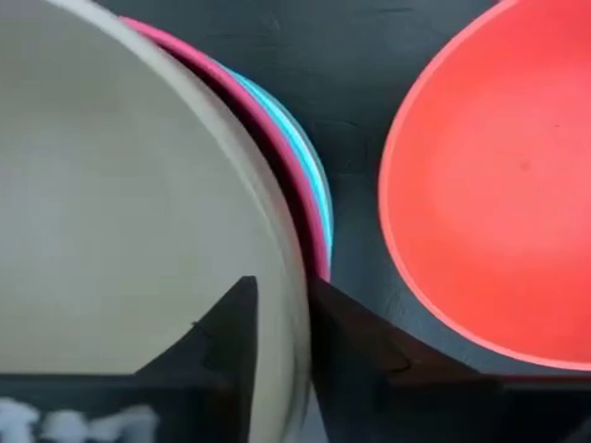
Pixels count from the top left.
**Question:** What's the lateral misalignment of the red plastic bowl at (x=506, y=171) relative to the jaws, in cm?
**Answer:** 12.3 cm right

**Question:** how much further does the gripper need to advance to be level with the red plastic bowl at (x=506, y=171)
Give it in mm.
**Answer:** 99 mm

